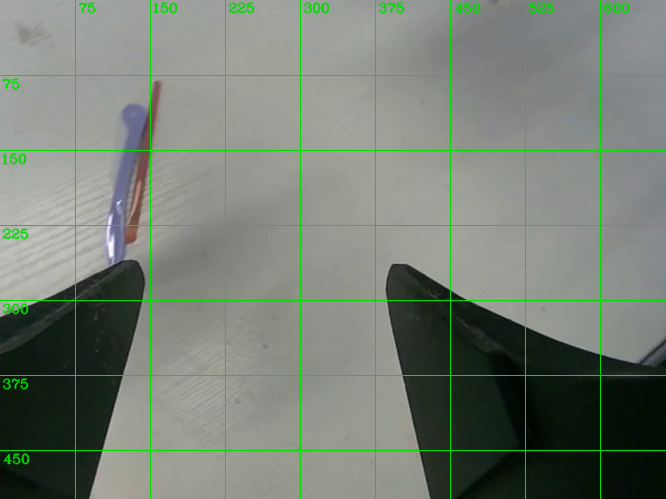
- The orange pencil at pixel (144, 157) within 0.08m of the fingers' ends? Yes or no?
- No
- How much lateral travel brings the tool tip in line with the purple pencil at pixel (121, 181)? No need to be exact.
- 0.09m to the left
